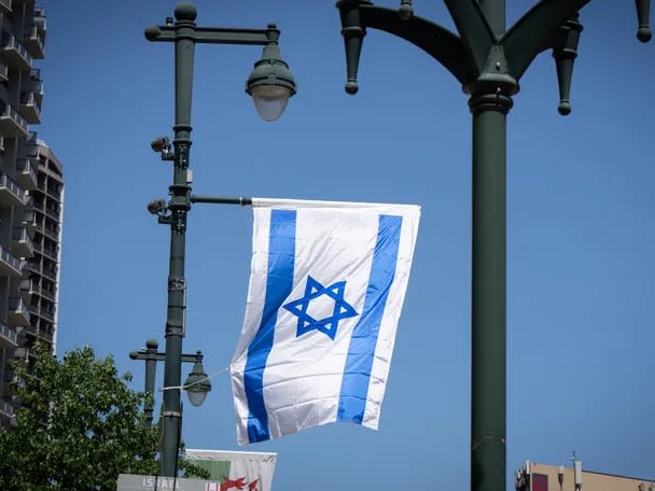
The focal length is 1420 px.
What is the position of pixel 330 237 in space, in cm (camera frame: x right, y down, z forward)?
(3, -9, 1528)

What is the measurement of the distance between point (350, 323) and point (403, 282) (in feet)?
2.68

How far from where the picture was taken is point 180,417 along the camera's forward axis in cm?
1648

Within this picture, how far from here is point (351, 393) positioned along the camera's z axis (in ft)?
46.7

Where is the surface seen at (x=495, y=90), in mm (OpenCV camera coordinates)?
(1149, -1060, 9704)

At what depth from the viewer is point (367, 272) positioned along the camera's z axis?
1491cm

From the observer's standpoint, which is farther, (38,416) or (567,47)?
(38,416)

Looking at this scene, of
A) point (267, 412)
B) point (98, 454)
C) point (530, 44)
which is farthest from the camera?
point (98, 454)

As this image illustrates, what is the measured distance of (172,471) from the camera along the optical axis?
646 inches

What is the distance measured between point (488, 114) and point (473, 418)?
6.85ft

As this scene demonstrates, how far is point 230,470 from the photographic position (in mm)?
42610

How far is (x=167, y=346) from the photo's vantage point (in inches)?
644

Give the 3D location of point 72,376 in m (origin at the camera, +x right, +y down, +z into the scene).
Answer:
(-7.69, 3.95, 43.00)

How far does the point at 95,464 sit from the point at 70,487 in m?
0.97

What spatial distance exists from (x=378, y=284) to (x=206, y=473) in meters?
27.7

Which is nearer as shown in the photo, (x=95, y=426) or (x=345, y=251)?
(x=345, y=251)

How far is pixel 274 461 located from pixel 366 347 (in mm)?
28873

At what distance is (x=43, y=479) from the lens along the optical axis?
4174 cm

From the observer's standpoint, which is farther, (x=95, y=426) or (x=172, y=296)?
(x=95, y=426)

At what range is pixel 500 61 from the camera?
31.9 feet

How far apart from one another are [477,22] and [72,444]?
1314 inches

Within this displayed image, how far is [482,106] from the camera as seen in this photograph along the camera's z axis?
9.73 meters

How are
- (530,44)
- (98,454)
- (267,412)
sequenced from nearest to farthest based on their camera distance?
(530,44) → (267,412) → (98,454)
